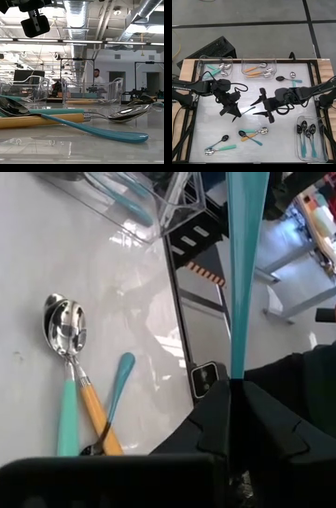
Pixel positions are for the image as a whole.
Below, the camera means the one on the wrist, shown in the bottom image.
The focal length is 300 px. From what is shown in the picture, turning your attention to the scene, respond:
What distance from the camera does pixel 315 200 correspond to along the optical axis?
2620 millimetres

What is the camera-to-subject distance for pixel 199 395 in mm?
435

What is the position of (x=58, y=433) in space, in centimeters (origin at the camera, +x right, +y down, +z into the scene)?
(-10.0, 8.7, 29.2)

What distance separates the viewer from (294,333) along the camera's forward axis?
2.82m

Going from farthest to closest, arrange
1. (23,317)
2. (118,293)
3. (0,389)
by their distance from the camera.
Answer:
(118,293)
(23,317)
(0,389)

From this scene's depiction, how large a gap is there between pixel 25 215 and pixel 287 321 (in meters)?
2.81

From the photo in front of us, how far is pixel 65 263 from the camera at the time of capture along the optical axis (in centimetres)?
38.2

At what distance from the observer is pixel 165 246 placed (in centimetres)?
55.7

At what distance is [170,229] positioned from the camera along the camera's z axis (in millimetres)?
513

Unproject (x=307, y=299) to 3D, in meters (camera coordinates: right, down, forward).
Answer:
(1.552, -0.453, 3.187)

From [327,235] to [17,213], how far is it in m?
2.74

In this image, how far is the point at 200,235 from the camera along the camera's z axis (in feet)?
2.63

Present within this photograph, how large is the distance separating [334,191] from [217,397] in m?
3.74

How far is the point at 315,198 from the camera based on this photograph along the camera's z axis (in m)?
2.63

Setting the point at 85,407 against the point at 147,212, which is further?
the point at 147,212

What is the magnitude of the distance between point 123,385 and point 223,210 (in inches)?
22.84

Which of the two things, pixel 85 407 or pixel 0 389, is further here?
pixel 85 407
